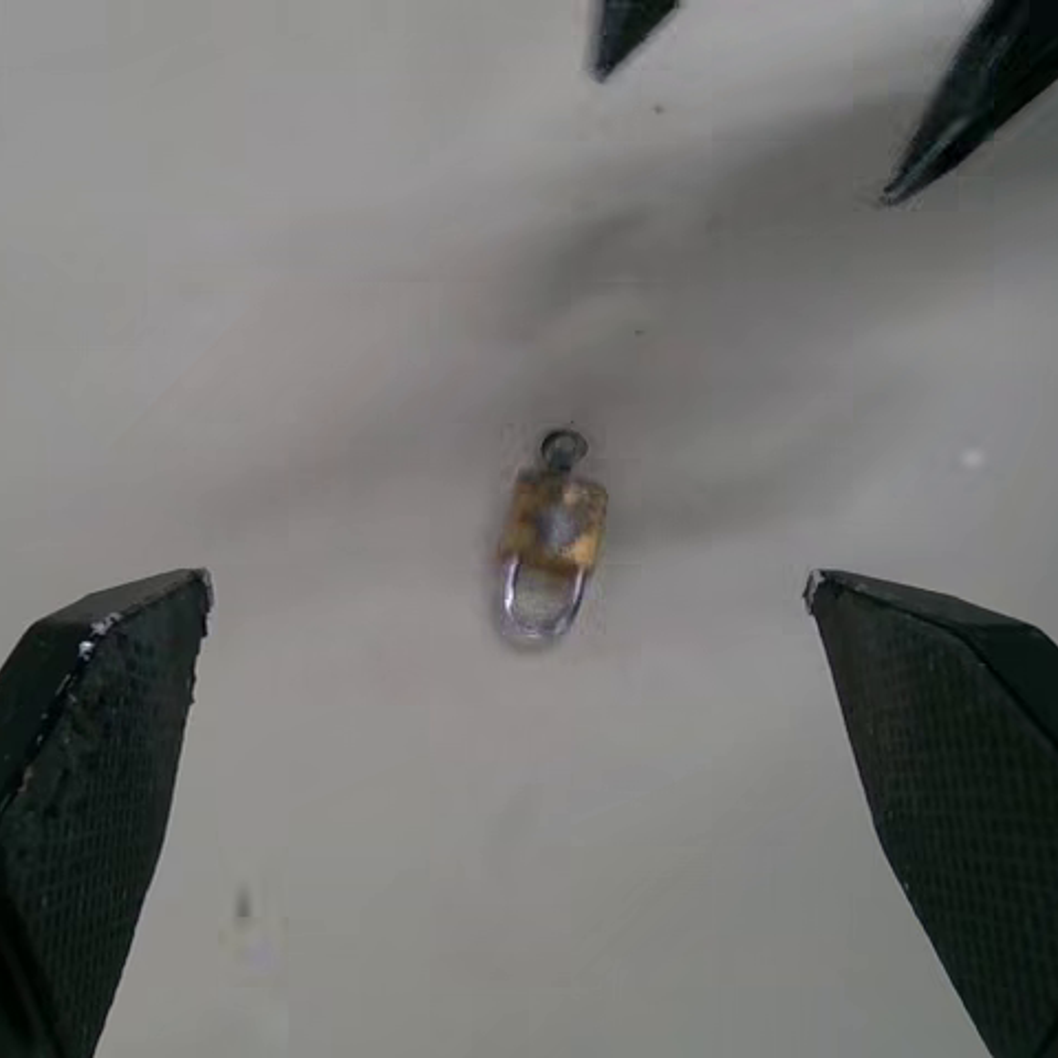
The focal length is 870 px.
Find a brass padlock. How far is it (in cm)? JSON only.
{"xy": [554, 523], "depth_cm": 20.8}
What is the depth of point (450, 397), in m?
0.224
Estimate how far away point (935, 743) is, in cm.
7.7
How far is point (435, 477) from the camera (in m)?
0.215
